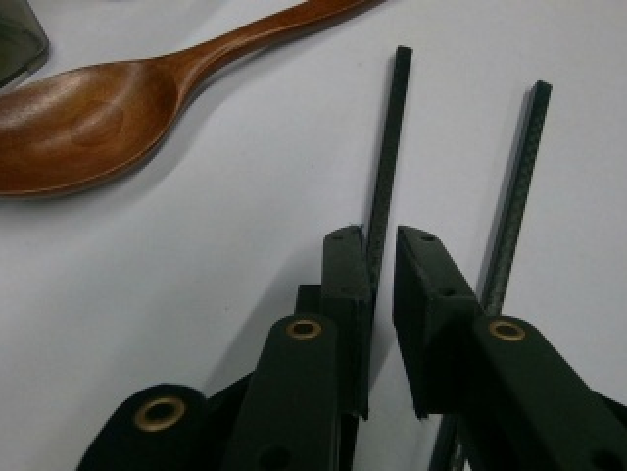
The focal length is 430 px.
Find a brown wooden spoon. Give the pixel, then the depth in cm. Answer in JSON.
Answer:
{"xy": [73, 128], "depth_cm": 12.6}

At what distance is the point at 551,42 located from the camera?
6.96 inches

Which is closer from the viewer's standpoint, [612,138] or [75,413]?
[75,413]

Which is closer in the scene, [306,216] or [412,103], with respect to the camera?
[306,216]

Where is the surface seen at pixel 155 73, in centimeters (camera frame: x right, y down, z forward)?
(-4.9, -5.1, 13.7)

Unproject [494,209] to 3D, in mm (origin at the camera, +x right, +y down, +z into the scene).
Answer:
(60, -9, 136)

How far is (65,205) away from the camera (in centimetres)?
12.8

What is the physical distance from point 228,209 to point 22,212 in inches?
2.26

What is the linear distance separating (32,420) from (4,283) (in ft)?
0.12

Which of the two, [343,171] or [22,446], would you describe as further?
[343,171]

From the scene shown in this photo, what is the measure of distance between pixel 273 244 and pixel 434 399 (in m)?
0.07

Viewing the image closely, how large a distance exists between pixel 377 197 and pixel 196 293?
2.37 inches

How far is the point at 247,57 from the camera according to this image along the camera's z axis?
0.16m

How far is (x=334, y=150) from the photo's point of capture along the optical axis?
143 mm

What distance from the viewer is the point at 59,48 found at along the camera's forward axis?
156 mm

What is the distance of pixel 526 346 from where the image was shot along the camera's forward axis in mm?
64

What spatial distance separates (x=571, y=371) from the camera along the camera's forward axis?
0.190 ft

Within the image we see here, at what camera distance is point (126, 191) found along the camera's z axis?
0.13m
